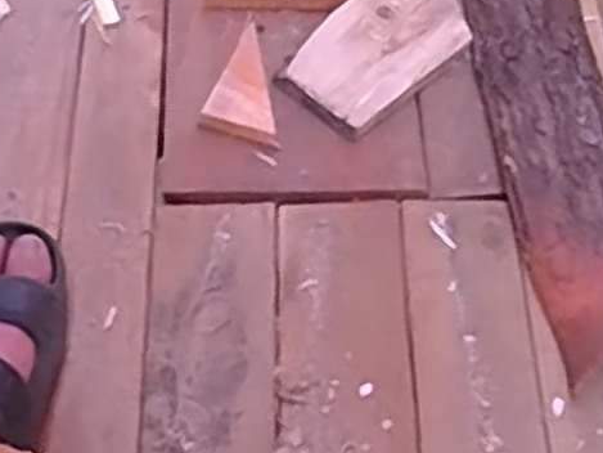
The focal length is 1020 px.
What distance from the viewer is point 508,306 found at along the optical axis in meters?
0.705

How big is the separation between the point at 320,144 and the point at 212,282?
0.131m

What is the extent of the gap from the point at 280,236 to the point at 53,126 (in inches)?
7.40

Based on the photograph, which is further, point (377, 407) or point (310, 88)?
point (310, 88)

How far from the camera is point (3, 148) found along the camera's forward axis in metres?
0.745

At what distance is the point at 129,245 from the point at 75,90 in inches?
5.32

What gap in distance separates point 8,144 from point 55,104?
0.047m

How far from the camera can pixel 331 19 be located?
787 millimetres

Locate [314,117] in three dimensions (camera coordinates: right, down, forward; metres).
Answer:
(0.010, -0.081, 0.756)

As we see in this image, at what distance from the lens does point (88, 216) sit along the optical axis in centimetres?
73.0

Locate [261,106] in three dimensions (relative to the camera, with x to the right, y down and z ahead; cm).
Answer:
(-2.9, -8.9, 75.3)

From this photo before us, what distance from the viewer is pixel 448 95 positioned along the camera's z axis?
77.2 cm

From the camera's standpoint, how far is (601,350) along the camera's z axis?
65.8 centimetres

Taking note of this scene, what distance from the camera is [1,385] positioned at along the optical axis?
590mm

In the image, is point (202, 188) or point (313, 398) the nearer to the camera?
point (313, 398)

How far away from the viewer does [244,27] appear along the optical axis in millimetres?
793

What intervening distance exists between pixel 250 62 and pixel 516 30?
0.676 feet

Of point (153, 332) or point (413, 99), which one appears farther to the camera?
point (413, 99)

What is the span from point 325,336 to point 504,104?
0.718ft

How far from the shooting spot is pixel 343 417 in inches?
26.13

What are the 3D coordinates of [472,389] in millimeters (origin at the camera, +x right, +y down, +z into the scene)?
(113, 107, 676)
